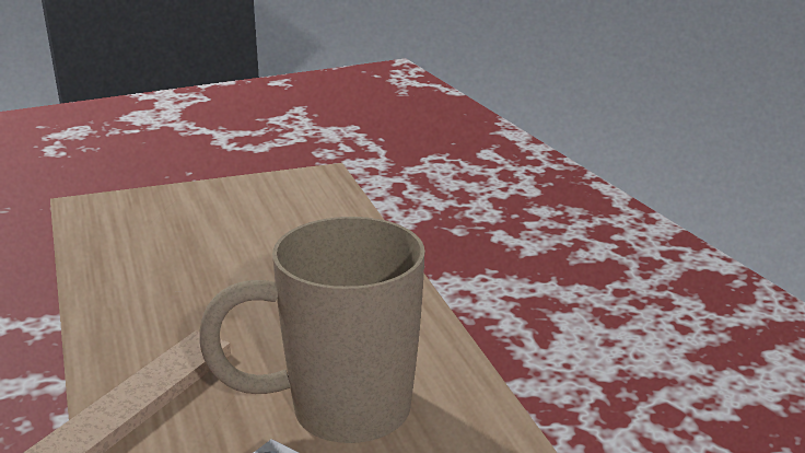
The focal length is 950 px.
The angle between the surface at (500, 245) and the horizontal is 0 degrees.
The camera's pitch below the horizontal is 27 degrees.
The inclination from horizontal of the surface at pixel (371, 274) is 87 degrees.
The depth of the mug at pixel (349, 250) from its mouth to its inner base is 9.3 cm.
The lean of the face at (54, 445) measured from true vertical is 90 degrees.
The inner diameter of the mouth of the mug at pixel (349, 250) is 7.0 cm.
